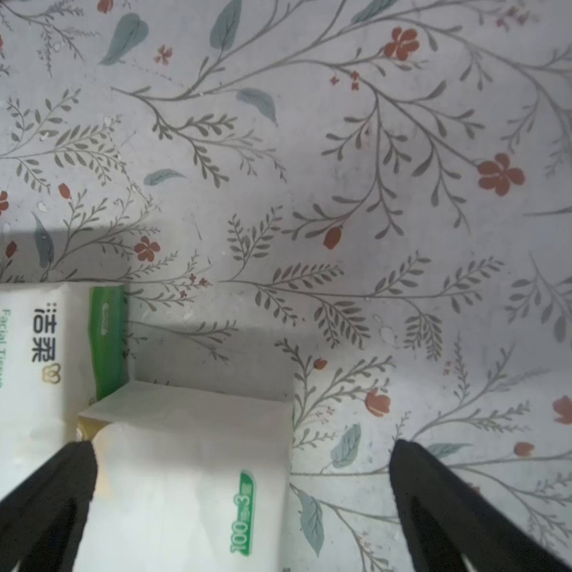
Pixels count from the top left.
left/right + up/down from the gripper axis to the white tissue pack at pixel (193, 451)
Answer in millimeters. The in-plane displacement from the gripper axis to the white tissue pack at pixel (193, 451) amounts to 19 millimeters to the left and 21 millimeters down.
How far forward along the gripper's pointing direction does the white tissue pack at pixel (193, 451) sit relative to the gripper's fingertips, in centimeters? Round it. Estimated 2 centimeters.
